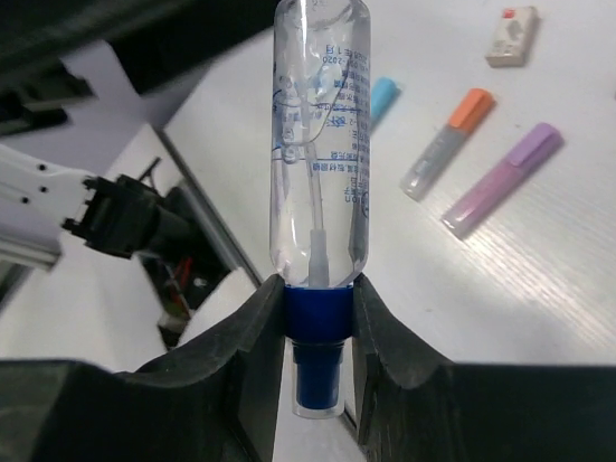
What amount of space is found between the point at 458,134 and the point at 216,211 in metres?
0.327

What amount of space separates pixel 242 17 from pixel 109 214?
37.0 centimetres

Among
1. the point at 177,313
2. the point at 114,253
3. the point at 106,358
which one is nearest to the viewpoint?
the point at 114,253

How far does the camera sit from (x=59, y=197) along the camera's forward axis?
1.495 feet

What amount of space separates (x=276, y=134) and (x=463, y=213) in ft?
0.892

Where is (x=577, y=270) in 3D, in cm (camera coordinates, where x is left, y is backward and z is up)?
(-19.6, -30.5, -2.9)

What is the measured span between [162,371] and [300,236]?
0.066m

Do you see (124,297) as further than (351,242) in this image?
Yes

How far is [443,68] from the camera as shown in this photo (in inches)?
17.30

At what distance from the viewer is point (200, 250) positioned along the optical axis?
55.7cm

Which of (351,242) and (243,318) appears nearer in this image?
(243,318)

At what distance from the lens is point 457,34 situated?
17.42 inches

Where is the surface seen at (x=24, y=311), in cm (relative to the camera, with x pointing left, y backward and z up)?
(51.6, -82.6, -14.6)

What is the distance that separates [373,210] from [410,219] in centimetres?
4.3

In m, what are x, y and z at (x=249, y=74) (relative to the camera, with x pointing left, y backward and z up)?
(0.085, -0.647, 0.230)

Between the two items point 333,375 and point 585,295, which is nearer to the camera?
point 333,375

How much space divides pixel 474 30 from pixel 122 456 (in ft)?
1.594

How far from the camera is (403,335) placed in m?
0.091

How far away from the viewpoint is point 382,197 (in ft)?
1.417

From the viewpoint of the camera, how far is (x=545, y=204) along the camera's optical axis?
1.097ft

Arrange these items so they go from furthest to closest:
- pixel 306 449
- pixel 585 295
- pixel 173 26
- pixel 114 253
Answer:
pixel 114 253 → pixel 306 449 → pixel 585 295 → pixel 173 26

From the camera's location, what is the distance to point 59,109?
170 millimetres

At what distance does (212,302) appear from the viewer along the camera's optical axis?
51.9 centimetres
